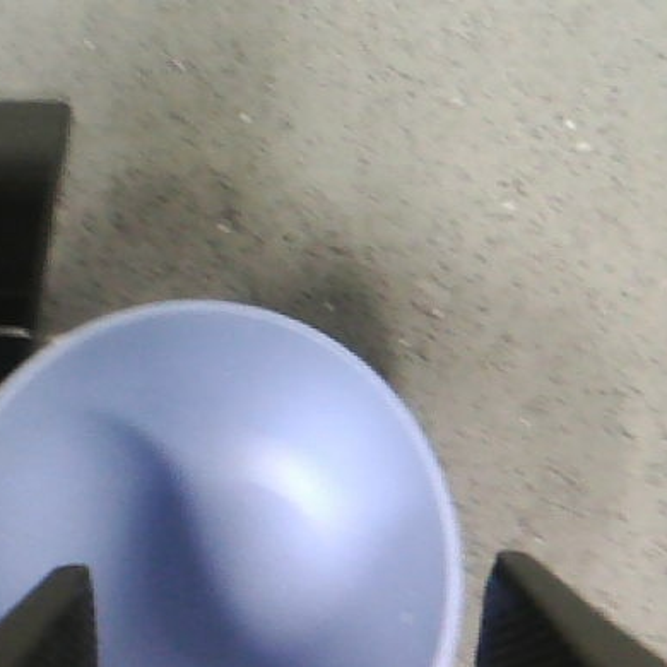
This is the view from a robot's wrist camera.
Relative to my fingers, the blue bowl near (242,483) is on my left.
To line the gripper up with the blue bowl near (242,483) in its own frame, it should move 17 mm to the left and 61 mm down.
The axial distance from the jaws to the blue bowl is 163 mm.
